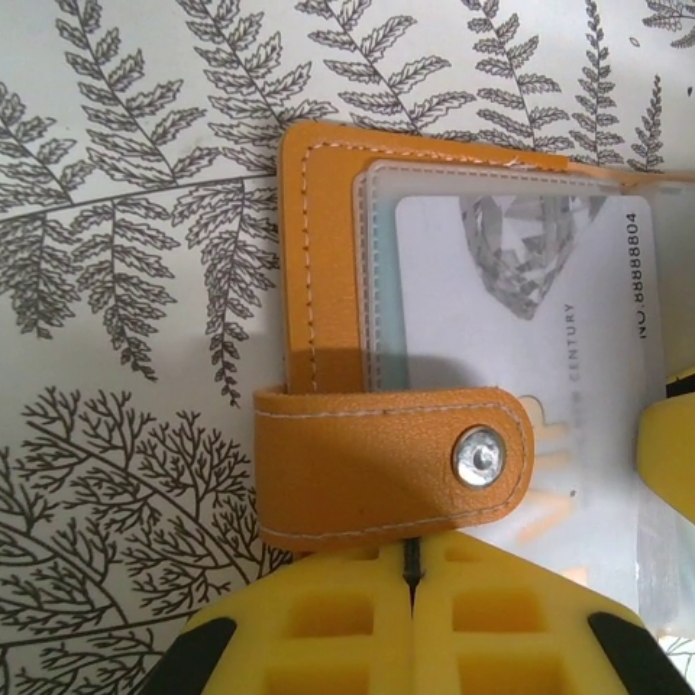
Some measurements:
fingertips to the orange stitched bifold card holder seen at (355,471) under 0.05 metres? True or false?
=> true
